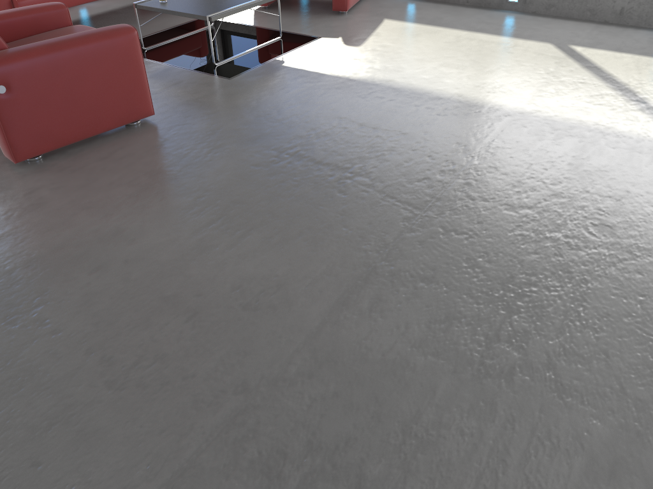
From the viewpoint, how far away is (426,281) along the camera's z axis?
2616 millimetres

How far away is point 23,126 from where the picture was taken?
3.47 meters

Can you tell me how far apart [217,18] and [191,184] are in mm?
2236

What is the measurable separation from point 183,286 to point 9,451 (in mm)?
955

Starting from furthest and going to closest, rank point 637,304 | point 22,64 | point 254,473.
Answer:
point 22,64
point 637,304
point 254,473

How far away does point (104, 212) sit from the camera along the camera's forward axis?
3.14 m

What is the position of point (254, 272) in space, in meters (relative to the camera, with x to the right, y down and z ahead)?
(-0.34, 0.13, 2.69)

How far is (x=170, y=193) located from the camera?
329cm

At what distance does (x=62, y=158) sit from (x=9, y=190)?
0.43 meters

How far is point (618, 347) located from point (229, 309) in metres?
1.61

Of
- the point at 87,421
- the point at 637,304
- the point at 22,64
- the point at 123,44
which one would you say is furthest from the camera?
the point at 123,44

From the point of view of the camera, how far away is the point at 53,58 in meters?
3.44

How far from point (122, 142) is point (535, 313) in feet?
9.41

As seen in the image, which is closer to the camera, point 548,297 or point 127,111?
point 548,297

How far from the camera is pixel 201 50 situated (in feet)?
18.0

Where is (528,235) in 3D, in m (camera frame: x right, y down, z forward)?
(1.03, -0.04, 2.89)

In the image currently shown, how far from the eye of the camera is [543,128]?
3.93 meters

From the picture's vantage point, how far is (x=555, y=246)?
2820 mm

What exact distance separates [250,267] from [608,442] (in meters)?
1.65

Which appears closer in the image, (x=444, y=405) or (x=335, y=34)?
(x=444, y=405)

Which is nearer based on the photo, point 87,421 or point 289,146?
point 87,421

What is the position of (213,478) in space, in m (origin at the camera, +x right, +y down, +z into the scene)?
(-0.37, 0.76, 1.83)

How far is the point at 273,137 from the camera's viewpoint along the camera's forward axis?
388 cm
